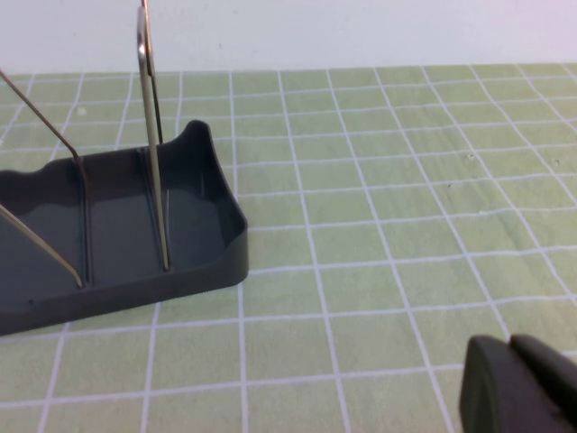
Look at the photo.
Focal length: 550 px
What's the camera depth reading for the surface at (472, 115)? (in m) Just the number. Answer: 0.592
Has the surface at (120, 189) got more than 0.9 m of space between it and the camera? Yes or no? Answer: No.
Estimate depth: the surface at (52, 16). (in m) Just the number. Answer: 0.607
